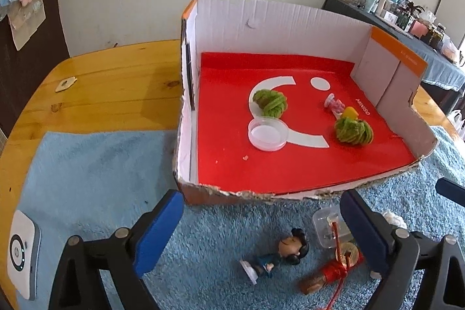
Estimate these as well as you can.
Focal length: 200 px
the small plush charm at column 271, row 100 width estimate	1.5 in
farther from camera (the cardboard box at column 387, row 71 vs the small plush charm at column 271, row 100)	The cardboard box
